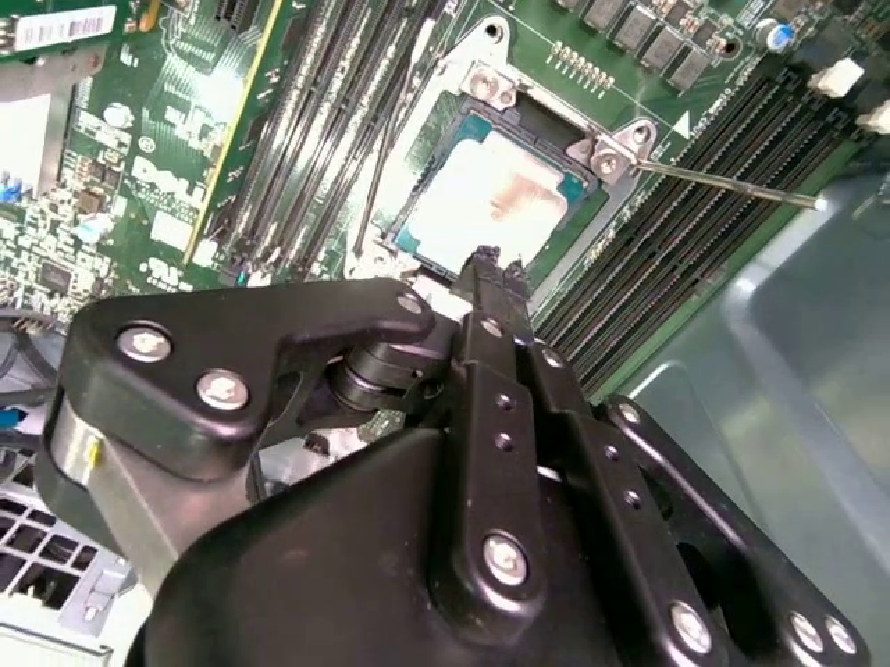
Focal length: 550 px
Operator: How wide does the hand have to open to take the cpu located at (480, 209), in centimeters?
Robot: roughly 4.4 centimeters
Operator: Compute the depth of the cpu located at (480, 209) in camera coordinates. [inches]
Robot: roughly 7.2 inches
